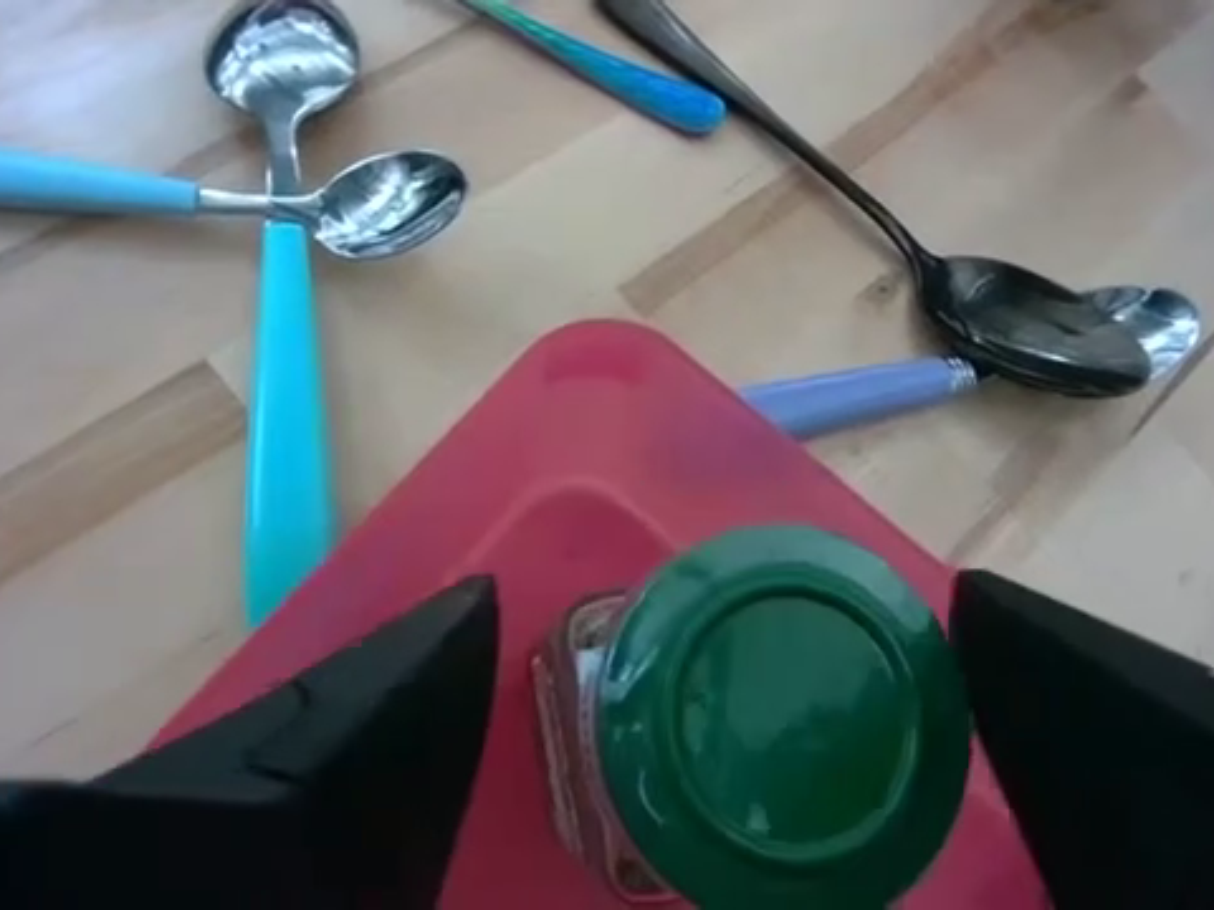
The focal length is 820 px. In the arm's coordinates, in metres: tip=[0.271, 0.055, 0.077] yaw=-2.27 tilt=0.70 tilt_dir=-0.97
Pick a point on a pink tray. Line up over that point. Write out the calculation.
Pink tray: pixel (491, 547)
Spot straight below the gripper: (727, 605)
Error right in the picture: about -0.030 m
Error up in the picture: about 0.026 m
Picture right, in the arm's axes = (cos(yaw), sin(yaw)) = (cos(-2.27), sin(-2.27)) = (-0.644, -0.765)
Picture up, in the arm's axes = (-sin(yaw), cos(yaw)) = (0.765, -0.644)
Move = error right * picture right + error up * picture up = -0.030 * (-0.644, -0.765) + 0.026 * (0.765, -0.644) = (0.039, 0.006) m
Target = tip + move = (0.271, 0.055) + (0.039, 0.006) = (0.310, 0.061) m
Length of the move = sqrt(0.039^2 + 0.006^2) = 0.039 m
Lined up before the move (within 0.02 m)? 0.039 >= 0.02, so no
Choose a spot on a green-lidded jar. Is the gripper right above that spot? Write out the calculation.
Green-lidded jar: pixel (760, 716)
Spot straight below the gripper: (727, 605)
Error right in the picture: about -0.002 m
Error up in the picture: about -0.015 m
Picture right, in the arm's axes = (cos(yaw), sin(yaw)) = (cos(-2.27), sin(-2.27)) = (-0.644, -0.765)
Picture up, in the arm's axes = (-sin(yaw), cos(yaw)) = (0.765, -0.644)
Move = error right * picture right + error up * picture up = -0.002 * (-0.644, -0.765) + (-0.015) * (0.765, -0.644) = (-0.010, 0.011) m
Target = tip + move = (0.271, 0.055) + (-0.010, 0.011) = (0.261, 0.066) m
Length of the move = sqrt((-0.010)^2 + 0.011^2) = 0.015 m
Lined up (within 0.02 m)? 0.015 < 0.02, so yes
